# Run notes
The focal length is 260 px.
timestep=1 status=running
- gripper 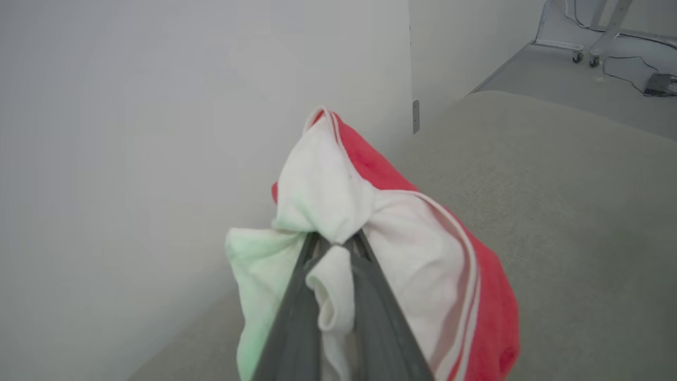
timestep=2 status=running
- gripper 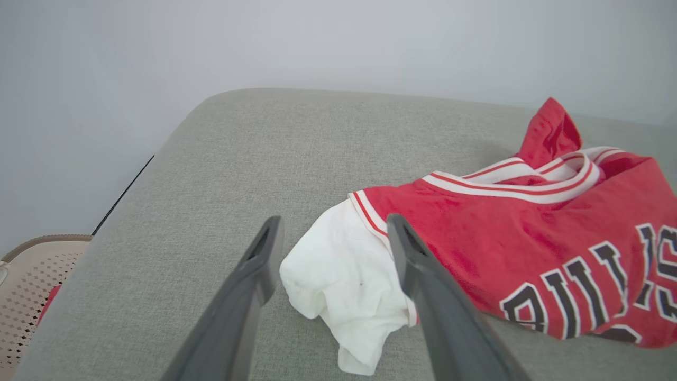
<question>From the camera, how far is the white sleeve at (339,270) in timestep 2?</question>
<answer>roughly 192 millimetres</answer>
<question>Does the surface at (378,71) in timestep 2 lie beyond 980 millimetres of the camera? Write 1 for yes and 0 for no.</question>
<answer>0</answer>
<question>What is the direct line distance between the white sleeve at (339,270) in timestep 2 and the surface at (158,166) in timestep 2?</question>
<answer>roughly 274 millimetres</answer>
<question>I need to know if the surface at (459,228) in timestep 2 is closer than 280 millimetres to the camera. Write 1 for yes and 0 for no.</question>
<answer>1</answer>
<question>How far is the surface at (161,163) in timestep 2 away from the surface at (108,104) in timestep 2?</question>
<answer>roughly 490 millimetres</answer>
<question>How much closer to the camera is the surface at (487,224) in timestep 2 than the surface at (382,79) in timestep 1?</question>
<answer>356 millimetres</answer>
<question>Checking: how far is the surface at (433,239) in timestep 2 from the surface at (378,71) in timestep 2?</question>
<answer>roughly 440 millimetres</answer>
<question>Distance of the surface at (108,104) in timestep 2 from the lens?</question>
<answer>roughly 625 millimetres</answer>
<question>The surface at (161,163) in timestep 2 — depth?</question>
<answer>roughly 325 millimetres</answer>
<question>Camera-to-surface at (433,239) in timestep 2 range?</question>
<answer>roughly 201 millimetres</answer>
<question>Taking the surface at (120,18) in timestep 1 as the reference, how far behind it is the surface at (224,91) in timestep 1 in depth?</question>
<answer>roughly 103 millimetres</answer>
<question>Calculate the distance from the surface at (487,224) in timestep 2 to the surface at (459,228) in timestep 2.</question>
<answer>roughly 20 millimetres</answer>
